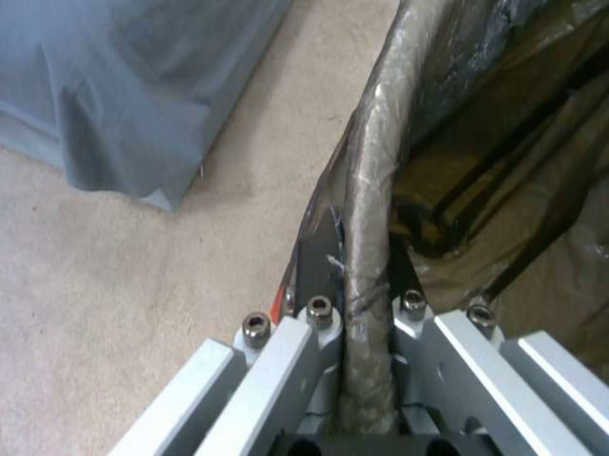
greater camera distance (the point at (48, 50), the point at (157, 315)) = point at (157, 315)
more distant: the point at (77, 224) or the point at (358, 54) = point at (358, 54)
viewer distance to the point at (151, 196) (meters) = 0.57
lens-to-point at (198, 90) distance (meters) = 0.48
camera range to the point at (224, 232) (meters) = 0.56
d(the point at (48, 50), the point at (151, 196)) (meters) = 0.26
